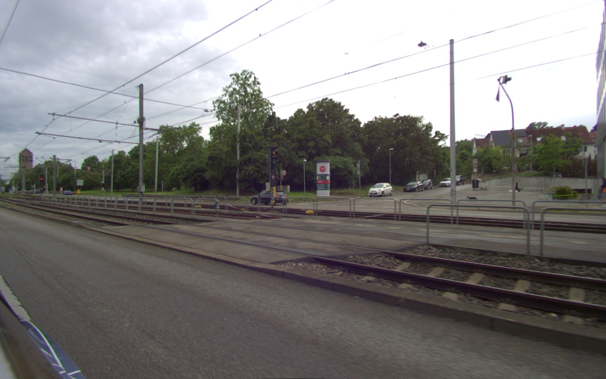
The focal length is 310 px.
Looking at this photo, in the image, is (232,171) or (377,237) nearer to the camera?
(377,237)

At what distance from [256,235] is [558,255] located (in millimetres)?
7398

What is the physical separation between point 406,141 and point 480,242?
48.5m

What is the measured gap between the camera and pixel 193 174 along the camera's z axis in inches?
1900

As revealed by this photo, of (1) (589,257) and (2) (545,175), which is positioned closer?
(1) (589,257)

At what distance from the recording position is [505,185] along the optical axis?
50.6 m

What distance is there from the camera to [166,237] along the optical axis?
9598 mm

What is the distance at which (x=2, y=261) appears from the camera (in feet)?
23.6

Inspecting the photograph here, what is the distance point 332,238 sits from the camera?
8780mm

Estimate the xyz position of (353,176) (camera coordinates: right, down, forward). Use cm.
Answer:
(713, -150, 4085)

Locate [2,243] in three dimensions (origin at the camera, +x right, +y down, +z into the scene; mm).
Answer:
(-9243, 1671, 9828)

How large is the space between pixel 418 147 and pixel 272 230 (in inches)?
1918

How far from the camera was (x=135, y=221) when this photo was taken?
16.4 metres

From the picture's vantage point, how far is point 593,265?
17.7 ft

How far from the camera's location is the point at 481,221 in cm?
1283

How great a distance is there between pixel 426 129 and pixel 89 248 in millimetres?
57732

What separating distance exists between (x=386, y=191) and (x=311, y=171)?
416 inches

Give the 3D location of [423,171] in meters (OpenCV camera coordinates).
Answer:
(20.97, -2.83, 52.65)

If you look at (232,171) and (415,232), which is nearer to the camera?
(415,232)

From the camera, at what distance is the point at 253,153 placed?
38.6 metres

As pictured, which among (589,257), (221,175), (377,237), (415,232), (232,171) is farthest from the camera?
(221,175)

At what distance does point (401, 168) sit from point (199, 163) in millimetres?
34040

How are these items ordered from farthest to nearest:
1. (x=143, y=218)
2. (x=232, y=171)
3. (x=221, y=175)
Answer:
(x=221, y=175) → (x=232, y=171) → (x=143, y=218)
